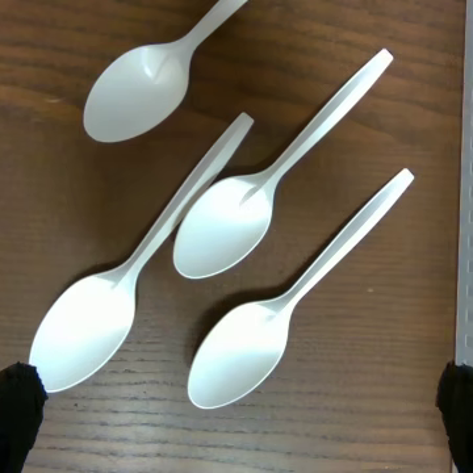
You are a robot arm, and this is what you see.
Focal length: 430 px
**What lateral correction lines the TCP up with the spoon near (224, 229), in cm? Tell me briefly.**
Around 0.6 centimeters to the left.

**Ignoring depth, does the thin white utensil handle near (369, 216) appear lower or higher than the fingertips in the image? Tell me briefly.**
In the image, the thin white utensil handle near (369, 216) appears higher than the fingertips.

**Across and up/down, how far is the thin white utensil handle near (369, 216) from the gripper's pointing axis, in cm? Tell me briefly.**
Go 7.3 centimeters to the right and 2.0 centimeters down.

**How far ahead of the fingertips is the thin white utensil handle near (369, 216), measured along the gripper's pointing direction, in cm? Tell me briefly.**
Approximately 14.5 centimeters.

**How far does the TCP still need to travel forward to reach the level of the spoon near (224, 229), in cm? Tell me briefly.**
Approx. 12.1 centimeters.

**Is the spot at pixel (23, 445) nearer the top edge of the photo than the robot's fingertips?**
No.

